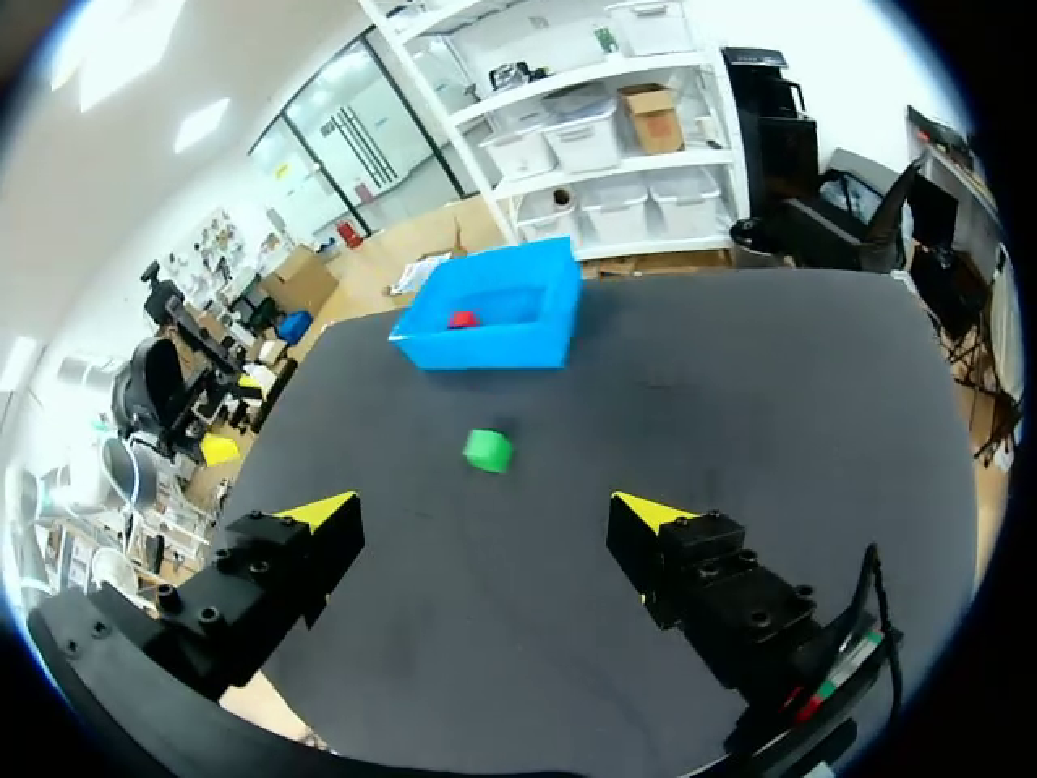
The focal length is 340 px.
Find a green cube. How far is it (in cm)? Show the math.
Position in the image: (488, 449)
Edges: (467, 443), (509, 457)
Size in pixels = √((509 - 467)² + (457 - 443)²) = 44 px
Real size ≈ 4.3 cm
Distance from the camera = focal length · real size / size in pixels = 340 · 4.3 / 44 = 33.2 cm
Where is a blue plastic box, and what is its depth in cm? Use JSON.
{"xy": [520, 290], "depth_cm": 50.0}
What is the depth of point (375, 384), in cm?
52.1
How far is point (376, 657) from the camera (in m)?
0.24
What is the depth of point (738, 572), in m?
0.06
